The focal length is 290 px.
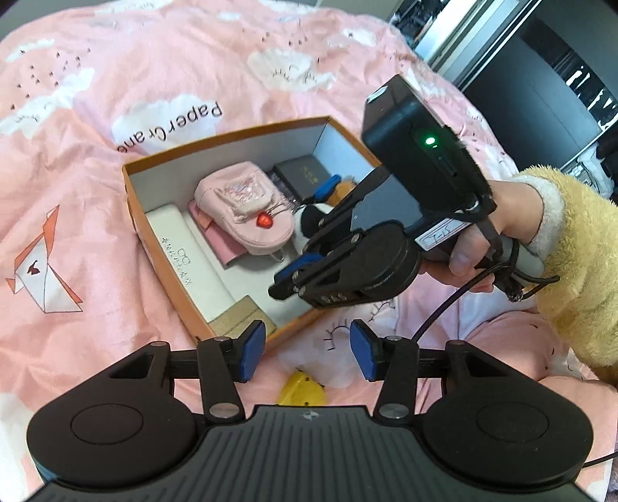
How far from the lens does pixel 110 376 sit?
0.215 ft

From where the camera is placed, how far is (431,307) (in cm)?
40.7

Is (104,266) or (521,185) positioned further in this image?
(104,266)

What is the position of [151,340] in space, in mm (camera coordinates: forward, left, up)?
(257, 163, -85)

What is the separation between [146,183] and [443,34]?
3.620m

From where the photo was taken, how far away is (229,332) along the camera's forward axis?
0.795 feet

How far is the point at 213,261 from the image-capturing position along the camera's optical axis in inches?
13.04

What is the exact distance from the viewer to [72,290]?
22.6cm

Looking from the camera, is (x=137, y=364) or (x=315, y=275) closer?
(x=137, y=364)

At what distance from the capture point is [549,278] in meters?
0.164

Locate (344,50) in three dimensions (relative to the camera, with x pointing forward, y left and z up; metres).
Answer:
(0.722, -0.107, 0.640)

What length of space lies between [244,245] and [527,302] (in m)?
0.433

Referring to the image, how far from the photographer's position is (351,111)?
530 millimetres

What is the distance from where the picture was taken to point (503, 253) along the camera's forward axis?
0.171 metres

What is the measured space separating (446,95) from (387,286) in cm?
95.5

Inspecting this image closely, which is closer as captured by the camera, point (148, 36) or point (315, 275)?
point (315, 275)

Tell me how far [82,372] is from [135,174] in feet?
0.676

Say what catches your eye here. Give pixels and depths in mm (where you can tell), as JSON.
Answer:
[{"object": "orange-rimmed box", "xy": [129, 182]}, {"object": "pink printed bedspread", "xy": [77, 239], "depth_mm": 248}]
